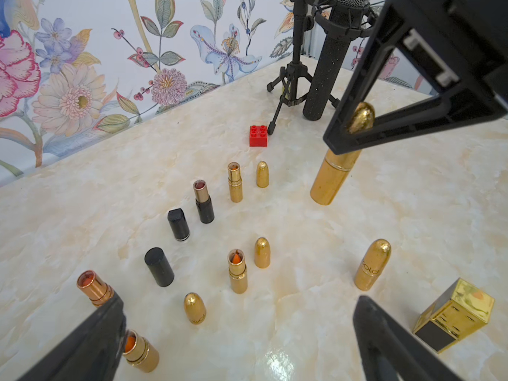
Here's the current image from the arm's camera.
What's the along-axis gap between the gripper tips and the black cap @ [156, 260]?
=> Something like 128 mm.
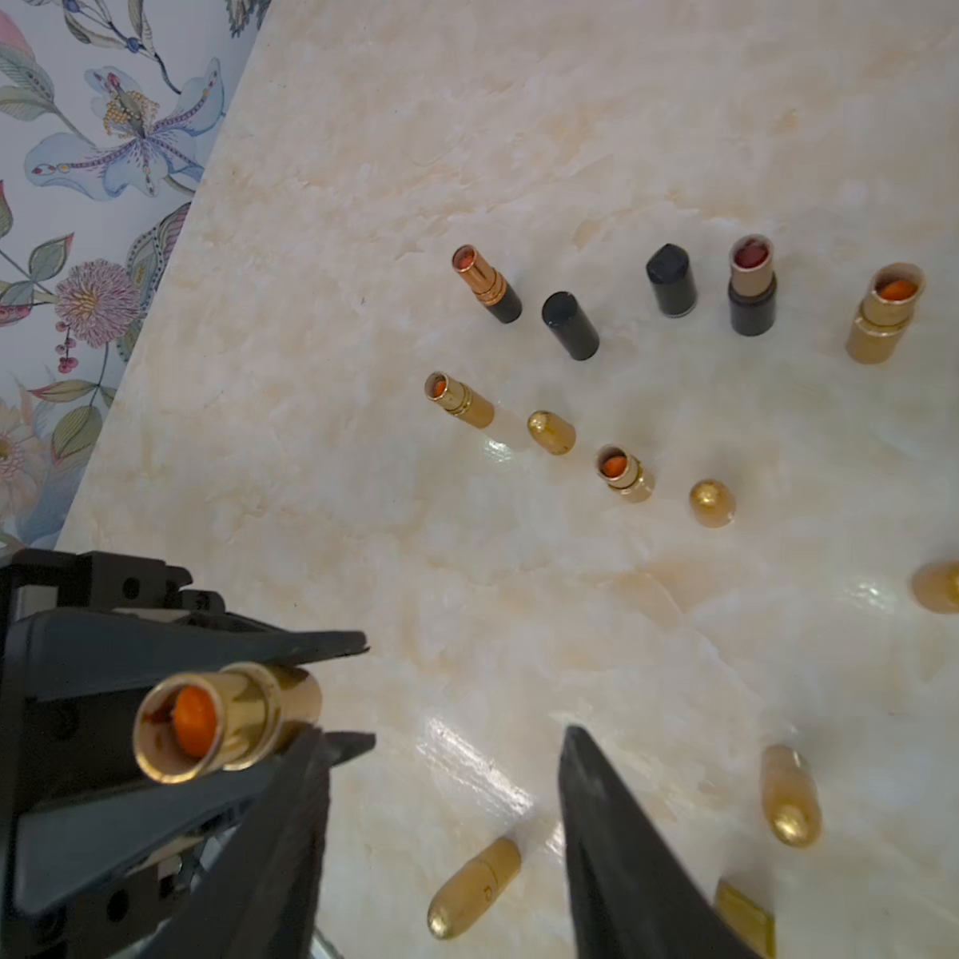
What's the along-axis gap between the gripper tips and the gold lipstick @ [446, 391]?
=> Something like 232 mm.
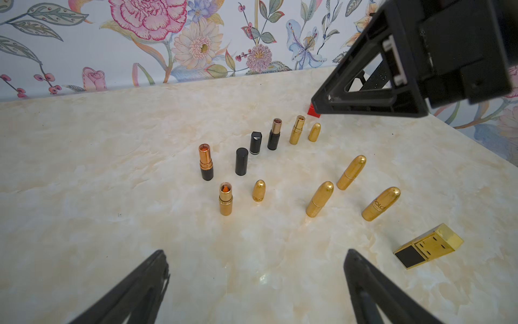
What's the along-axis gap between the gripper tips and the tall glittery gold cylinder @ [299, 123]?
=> Something like 285 mm.
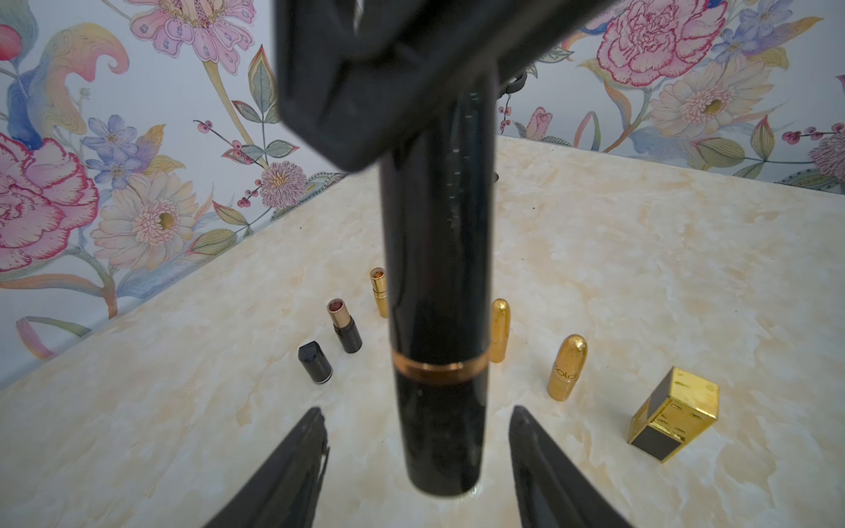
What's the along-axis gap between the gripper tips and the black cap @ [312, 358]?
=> Something like 140 mm.
